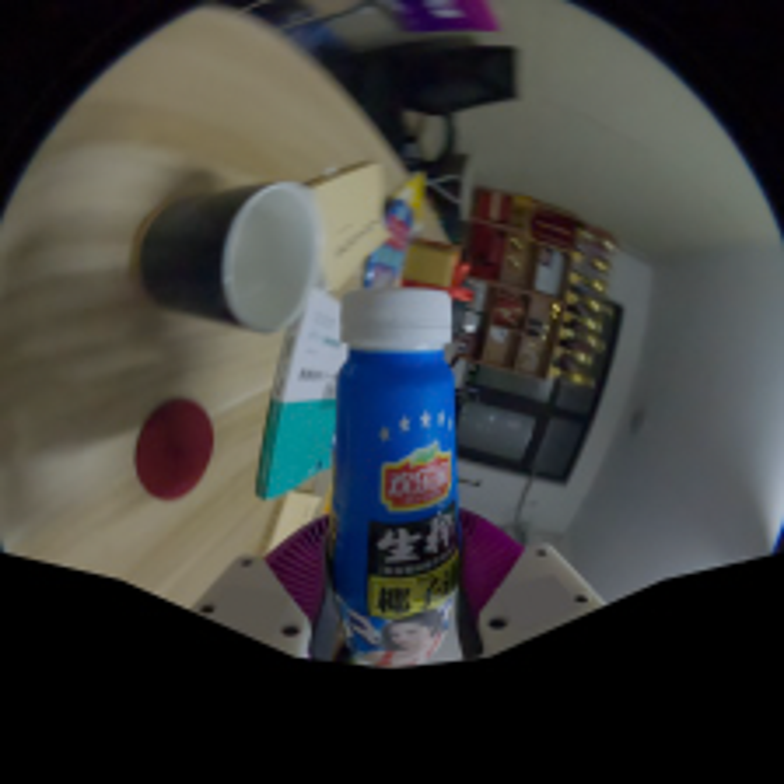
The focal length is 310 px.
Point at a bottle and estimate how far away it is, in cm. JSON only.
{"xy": [397, 519], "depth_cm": 10.0}
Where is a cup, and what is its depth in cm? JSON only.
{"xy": [246, 257], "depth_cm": 11.6}
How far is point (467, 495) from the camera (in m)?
3.76
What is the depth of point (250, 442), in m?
0.31
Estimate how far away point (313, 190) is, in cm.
25.3
